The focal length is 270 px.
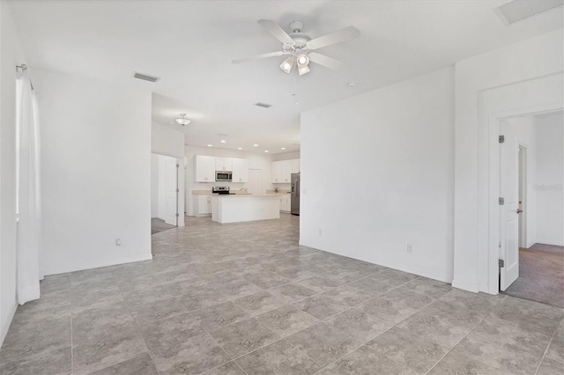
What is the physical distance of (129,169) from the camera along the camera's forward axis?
172 inches

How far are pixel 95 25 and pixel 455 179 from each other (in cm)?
440

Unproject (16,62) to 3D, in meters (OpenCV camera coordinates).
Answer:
(-2.72, -1.28, 2.75)

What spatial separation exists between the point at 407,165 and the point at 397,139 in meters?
0.44

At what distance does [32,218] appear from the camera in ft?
9.96

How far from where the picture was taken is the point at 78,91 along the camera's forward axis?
13.0ft

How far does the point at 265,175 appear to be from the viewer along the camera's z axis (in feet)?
42.0

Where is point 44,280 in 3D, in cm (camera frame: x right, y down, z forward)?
(-313, 123, 355)

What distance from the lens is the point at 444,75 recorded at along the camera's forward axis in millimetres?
3598

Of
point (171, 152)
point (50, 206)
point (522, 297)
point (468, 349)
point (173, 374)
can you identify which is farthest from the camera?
point (171, 152)

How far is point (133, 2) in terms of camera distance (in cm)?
232

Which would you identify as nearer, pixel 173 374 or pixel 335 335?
pixel 173 374

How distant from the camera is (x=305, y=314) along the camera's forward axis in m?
2.67

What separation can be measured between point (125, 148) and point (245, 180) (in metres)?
7.50

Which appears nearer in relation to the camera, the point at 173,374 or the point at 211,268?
the point at 173,374

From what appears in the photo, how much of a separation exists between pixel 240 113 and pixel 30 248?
13.6 ft

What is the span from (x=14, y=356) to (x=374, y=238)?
4.29 m

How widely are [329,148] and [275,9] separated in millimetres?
3135

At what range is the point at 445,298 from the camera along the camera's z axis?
306 cm

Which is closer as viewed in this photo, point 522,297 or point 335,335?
point 335,335

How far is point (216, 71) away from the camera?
12.1 feet

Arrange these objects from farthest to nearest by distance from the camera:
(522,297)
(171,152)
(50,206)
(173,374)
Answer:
(171,152) → (50,206) → (522,297) → (173,374)

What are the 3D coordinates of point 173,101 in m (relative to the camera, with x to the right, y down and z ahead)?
(-2.03, -1.60, 5.01)
